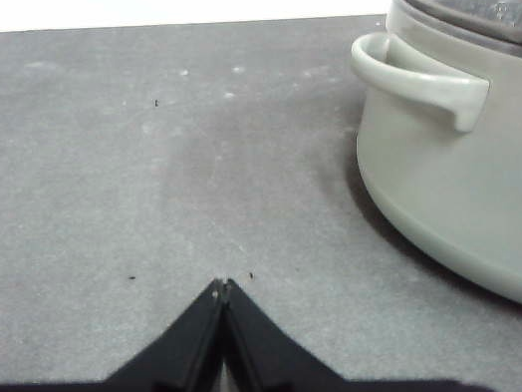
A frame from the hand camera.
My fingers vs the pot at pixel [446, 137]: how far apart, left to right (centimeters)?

right: 10.5 cm

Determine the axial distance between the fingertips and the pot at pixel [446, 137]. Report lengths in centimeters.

around 9.7 cm

